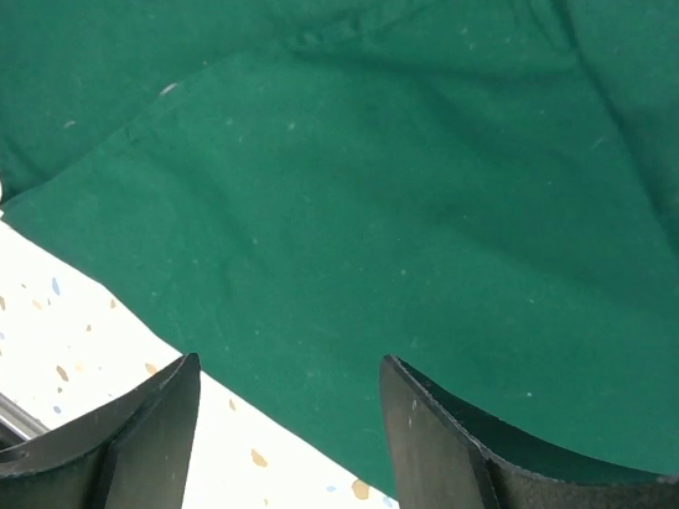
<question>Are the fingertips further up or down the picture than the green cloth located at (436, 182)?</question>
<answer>down</answer>
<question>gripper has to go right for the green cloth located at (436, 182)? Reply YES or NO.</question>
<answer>YES</answer>
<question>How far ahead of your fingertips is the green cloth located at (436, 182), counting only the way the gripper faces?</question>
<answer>8.4 cm</answer>
